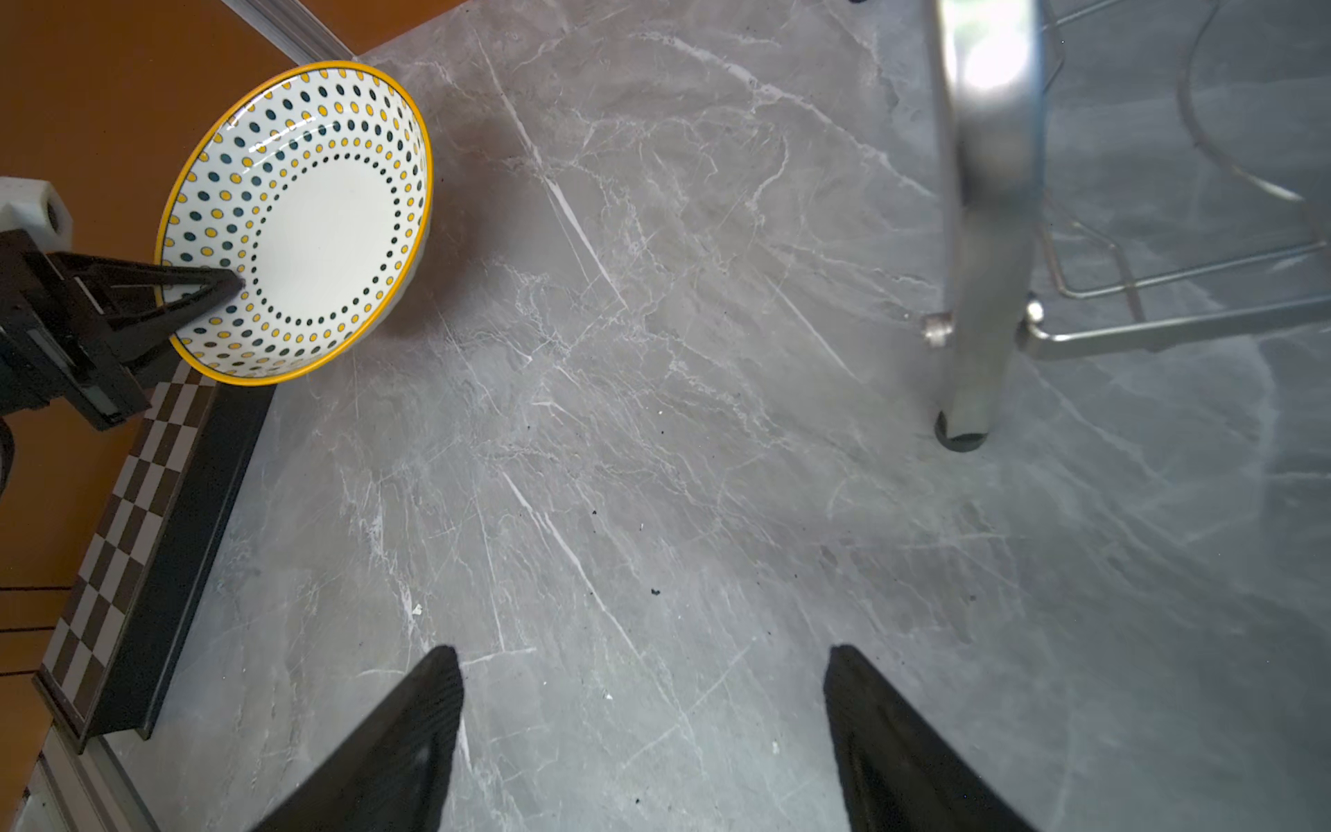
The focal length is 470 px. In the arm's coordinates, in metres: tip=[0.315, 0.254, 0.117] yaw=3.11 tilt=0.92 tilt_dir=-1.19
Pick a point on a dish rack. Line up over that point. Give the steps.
Dish rack: pixel (991, 39)
Spot straight below the gripper: (780, 635)
Error right in the image ≈ 0.070 m
Error up in the image ≈ 0.081 m
Image right, in the arm's axes = (cos(yaw), sin(yaw)) = (cos(3.11), sin(3.11)) = (-1.000, 0.032)
Image up, in the arm's axes = (-sin(yaw), cos(yaw)) = (-0.032, -1.000)
Move = error right · image right + error up · image up = 0.070 · (-1.000, 0.032) + 0.081 · (-0.032, -1.000) = (-0.073, -0.079) m
Goal = tip + move = (0.315, 0.254) + (-0.073, -0.079) = (0.242, 0.175) m
Length of the move = √((-0.073)² + (-0.079)²) = 0.108 m
Lined up already (within 0.02 m)? 0.108 ≥ 0.02, so no
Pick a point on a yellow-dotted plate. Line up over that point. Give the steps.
Yellow-dotted plate: pixel (302, 192)
Spot straight below the gripper: (780, 635)
Error right in the image ≈ -0.291 m
Error up in the image ≈ 0.260 m
Image right, in the arm's axes = (cos(yaw), sin(yaw)) = (cos(3.11), sin(3.11)) = (-1.000, 0.032)
Image up, in the arm's axes = (-sin(yaw), cos(yaw)) = (-0.032, -1.000)
Move = error right · image right + error up · image up = -0.291 · (-1.000, 0.032) + 0.260 · (-0.032, -1.000) = (0.283, -0.269) m
Goal = tip + move = (0.315, 0.254) + (0.283, -0.269) = (0.598, -0.015) m
Length of the move = √(0.283² + (-0.269)²) = 0.390 m
Lined up already (within 0.02 m)? 0.390 ≥ 0.02, so no
